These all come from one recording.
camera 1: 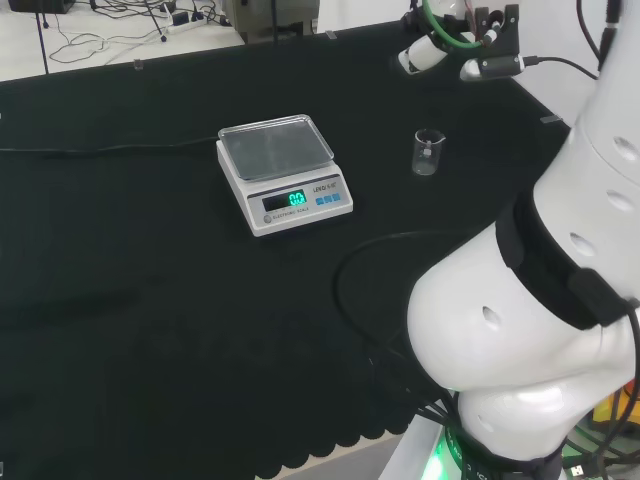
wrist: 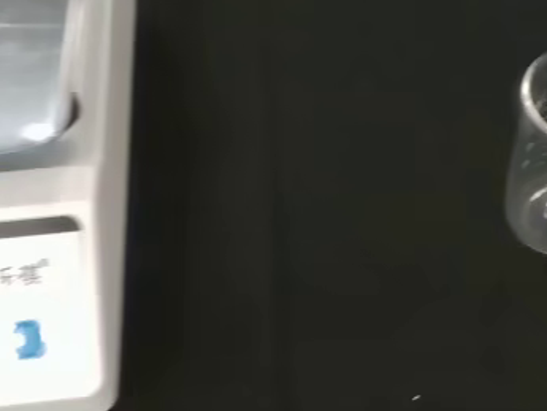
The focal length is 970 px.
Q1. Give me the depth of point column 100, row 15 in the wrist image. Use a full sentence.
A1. The z-distance from the camera to point column 100, row 15 in the wrist image is 422 mm.

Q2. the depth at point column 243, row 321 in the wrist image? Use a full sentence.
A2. The camera is separated from point column 243, row 321 in the wrist image by 390 mm.

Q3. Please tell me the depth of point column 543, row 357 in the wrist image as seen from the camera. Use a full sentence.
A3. Relative to the camera, point column 543, row 357 in the wrist image sits at a depth of 374 mm.

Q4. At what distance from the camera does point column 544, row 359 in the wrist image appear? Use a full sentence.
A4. Looking through the camera, point column 544, row 359 in the wrist image is about 374 mm away.

